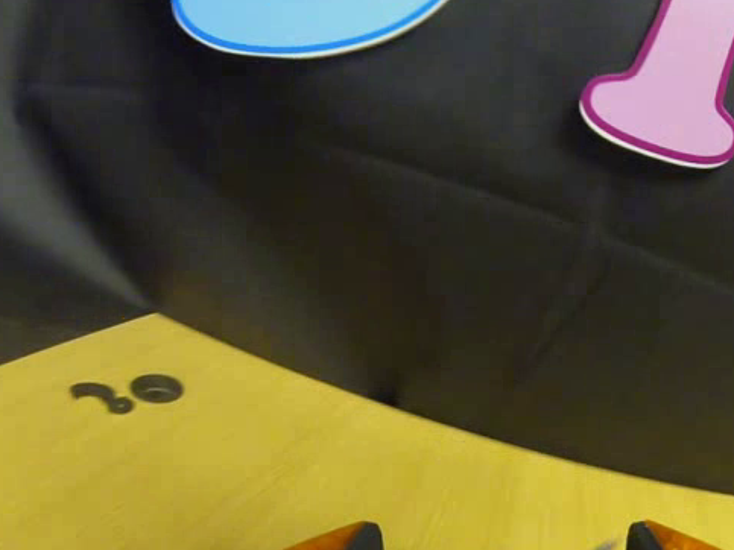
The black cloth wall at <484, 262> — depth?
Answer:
About 35.6 centimeters from the camera.
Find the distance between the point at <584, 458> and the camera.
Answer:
That's 38.1 centimeters.
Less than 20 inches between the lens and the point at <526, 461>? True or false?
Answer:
true
